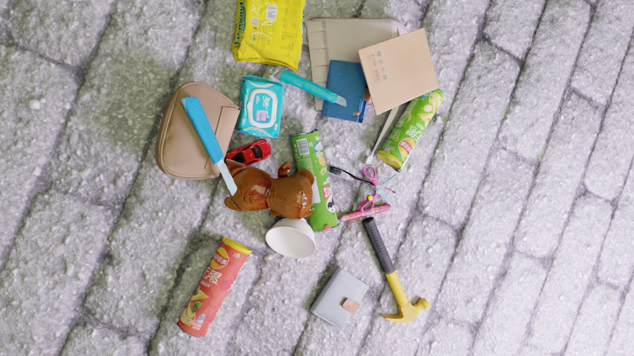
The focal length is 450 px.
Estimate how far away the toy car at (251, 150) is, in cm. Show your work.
Edges: (226, 158), (268, 142)
Physical span ≈ 10.2 cm
Span in the image = √((268 - 226)² + (158 - 142)²) = 45 px
Distance from the camera = focal length × physical span / span in the image = 450 × 10.2 / 45 = 102.0 cm
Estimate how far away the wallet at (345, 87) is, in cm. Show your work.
Edges: (352, 62), (342, 119)
Physical span ≈ 13.4 cm
Span in the image = √((352 - 342)² + (119 - 62)²) = 58 px
Distance from the camera = focal length × physical span / span in the image = 450 × 13.4 / 58 = 104.0 cm
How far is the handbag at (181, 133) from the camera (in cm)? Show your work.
Edges: (210, 86), (180, 178)
Physical span ≈ 20.6 cm
Span in the image = √((210 - 180)² + (178 - 86)²) = 97 px
Distance from the camera = focal length × physical span / span in the image = 450 × 20.6 / 97 = 95.6 cm
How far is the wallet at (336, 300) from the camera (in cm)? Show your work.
Edges: (354, 276), (324, 320)
Physical span ≈ 13.1 cm
Span in the image = √((354 - 324)² + (320 - 276)²) = 53 px
Distance from the camera = focal length × physical span / span in the image = 450 × 13.1 / 53 = 111.2 cm
